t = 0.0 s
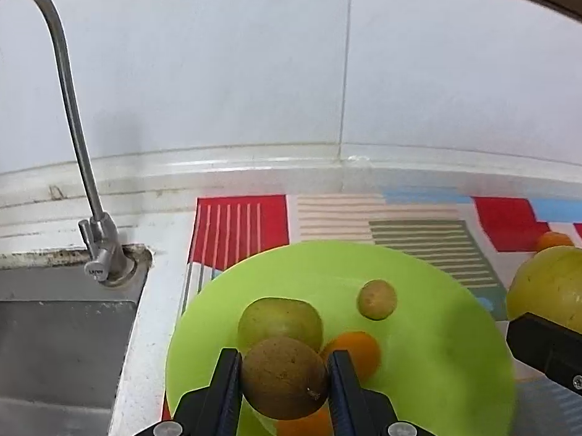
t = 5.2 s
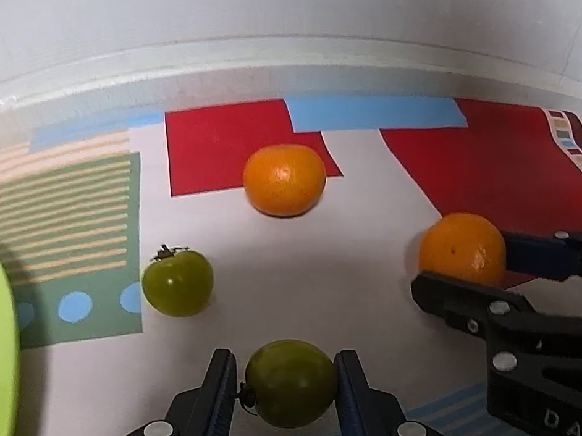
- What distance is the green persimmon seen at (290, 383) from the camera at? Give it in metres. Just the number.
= 0.106
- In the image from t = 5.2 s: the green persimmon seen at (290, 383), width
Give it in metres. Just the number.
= 0.028
